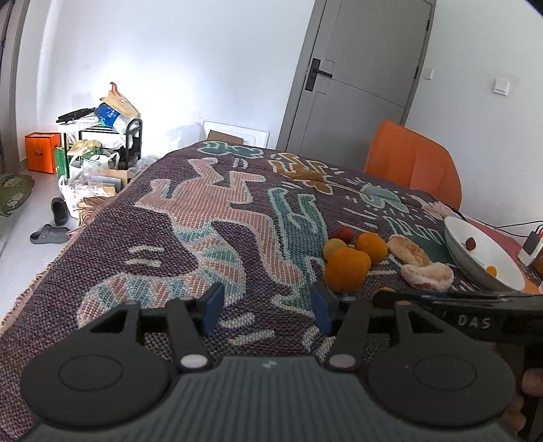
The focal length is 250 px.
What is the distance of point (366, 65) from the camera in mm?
1367

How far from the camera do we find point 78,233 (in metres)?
0.197

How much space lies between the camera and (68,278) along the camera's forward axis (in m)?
0.150

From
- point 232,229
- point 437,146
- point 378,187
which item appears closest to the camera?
point 232,229

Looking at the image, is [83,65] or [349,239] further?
[83,65]

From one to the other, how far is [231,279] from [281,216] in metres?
0.121

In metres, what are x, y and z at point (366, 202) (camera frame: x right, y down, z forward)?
(0.171, -0.045, 0.419)

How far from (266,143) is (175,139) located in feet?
1.993

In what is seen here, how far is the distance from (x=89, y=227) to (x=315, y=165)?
0.441 m

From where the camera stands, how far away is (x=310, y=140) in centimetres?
166.6

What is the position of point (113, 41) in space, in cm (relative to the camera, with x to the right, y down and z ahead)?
(-112.4, -134.1, 118.3)

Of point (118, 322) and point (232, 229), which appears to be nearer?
point (118, 322)

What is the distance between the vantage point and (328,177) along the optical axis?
456 millimetres

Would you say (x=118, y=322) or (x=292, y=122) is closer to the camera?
(x=118, y=322)

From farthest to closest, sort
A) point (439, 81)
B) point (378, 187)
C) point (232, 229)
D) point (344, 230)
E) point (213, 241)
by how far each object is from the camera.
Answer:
point (439, 81), point (378, 187), point (344, 230), point (232, 229), point (213, 241)

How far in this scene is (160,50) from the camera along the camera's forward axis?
1284 mm

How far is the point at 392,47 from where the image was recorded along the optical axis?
1.272 metres

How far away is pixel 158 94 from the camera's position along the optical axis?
4.775 feet

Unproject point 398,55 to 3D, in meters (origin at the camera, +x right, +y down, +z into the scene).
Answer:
(0.913, -1.211, 1.306)

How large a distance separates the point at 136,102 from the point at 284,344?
1.889 meters

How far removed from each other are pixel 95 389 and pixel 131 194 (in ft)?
0.898

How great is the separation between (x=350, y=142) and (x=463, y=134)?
32.64 inches

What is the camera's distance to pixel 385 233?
0.340m
